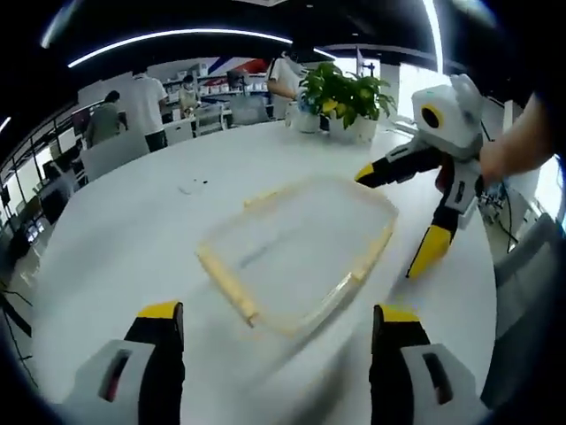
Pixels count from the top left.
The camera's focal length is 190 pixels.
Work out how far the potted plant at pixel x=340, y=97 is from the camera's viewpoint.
Roughly 54.7 centimeters.
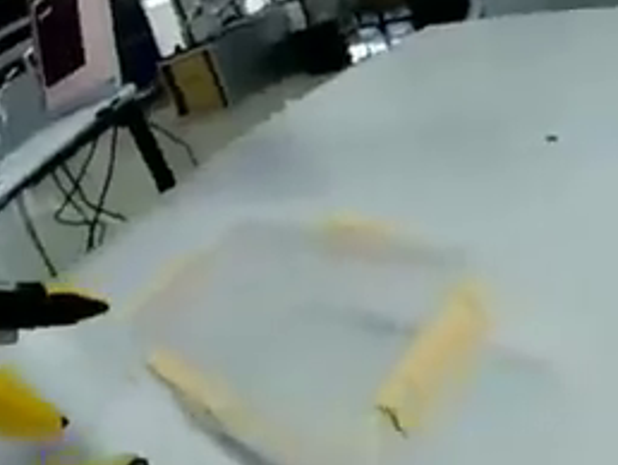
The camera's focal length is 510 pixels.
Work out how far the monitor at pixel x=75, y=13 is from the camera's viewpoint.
Roughly 67.5 centimeters.
